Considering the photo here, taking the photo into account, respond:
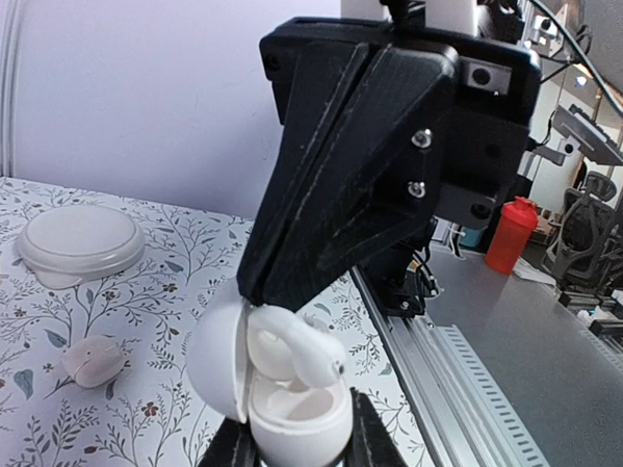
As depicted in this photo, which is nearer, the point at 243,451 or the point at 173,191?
the point at 243,451

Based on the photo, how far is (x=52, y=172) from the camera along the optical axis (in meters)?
0.600

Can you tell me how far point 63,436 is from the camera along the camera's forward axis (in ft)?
0.614

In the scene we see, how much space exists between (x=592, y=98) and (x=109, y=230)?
551.0 cm

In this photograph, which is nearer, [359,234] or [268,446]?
[268,446]

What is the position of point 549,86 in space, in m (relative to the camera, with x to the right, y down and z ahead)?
(3.053, -1.851, 3.566)

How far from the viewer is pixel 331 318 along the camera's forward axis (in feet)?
1.401

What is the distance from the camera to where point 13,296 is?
0.940 feet

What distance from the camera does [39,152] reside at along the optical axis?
578 millimetres

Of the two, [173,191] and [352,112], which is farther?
[173,191]

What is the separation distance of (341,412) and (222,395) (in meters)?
0.025

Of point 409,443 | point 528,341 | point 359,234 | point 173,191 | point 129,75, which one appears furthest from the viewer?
point 173,191

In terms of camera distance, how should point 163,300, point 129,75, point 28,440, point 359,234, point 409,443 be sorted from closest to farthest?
point 359,234 < point 28,440 < point 409,443 < point 163,300 < point 129,75

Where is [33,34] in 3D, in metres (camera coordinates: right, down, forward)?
(-0.552, -0.398, 0.478)

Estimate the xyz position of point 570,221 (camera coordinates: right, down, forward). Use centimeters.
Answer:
(191.6, -8.6, 214.8)

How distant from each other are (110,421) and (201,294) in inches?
7.99

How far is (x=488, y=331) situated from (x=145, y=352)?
0.463 meters

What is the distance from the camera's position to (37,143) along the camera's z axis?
571 mm

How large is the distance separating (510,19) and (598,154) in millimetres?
683

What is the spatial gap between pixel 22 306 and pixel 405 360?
17.02 inches

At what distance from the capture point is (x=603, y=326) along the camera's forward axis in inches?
20.89

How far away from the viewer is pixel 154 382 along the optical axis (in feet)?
0.879

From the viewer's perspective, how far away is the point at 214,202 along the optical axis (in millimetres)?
680
